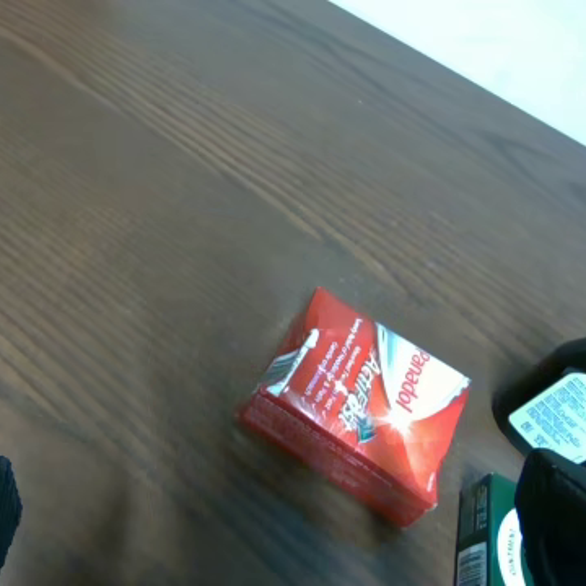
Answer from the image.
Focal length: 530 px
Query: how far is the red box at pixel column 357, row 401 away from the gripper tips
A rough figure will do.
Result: Around 5 inches to the red box at pixel column 357, row 401.
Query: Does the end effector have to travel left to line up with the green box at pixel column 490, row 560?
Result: nope
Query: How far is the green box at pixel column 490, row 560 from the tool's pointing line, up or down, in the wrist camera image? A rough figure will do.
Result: Jog 4 inches down.
